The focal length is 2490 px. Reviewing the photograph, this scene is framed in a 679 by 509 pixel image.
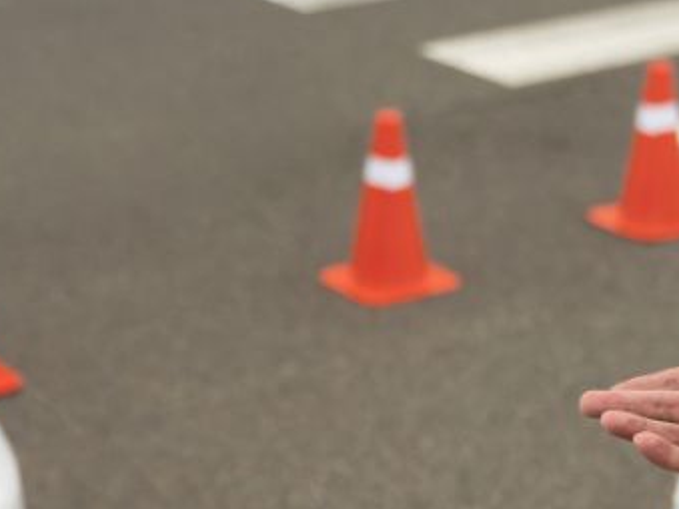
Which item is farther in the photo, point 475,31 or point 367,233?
point 475,31

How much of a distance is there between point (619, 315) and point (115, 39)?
3528mm

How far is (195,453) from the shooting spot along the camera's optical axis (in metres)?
5.98

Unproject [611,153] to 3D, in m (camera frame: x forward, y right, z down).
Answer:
(8.26, 0.90, -0.34)

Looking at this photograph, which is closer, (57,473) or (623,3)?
(57,473)

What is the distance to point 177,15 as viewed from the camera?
1011cm

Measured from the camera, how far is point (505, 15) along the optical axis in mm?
10065

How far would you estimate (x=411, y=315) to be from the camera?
689 cm

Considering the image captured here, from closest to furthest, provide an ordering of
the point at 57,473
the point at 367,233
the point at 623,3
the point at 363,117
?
the point at 57,473 < the point at 367,233 < the point at 363,117 < the point at 623,3

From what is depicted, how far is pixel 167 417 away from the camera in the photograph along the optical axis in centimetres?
622

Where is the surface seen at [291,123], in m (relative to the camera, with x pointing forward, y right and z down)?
(8.61, -0.16, -0.45)

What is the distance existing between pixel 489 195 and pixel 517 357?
1.41 m

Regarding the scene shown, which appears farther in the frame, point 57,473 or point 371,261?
point 371,261

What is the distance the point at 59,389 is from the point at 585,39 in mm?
3817

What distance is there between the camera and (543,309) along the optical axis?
22.6 ft

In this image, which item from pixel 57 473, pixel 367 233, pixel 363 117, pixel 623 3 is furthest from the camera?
pixel 623 3

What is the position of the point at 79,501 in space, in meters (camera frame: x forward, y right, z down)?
(5.74, -0.60, 0.57)

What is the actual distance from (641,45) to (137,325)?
3.39 meters

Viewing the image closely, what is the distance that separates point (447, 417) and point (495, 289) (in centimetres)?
97

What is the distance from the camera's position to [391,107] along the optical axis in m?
8.79

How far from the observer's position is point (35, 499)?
5.75 meters

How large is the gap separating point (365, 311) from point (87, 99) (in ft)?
7.86

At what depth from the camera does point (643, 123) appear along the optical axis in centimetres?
745
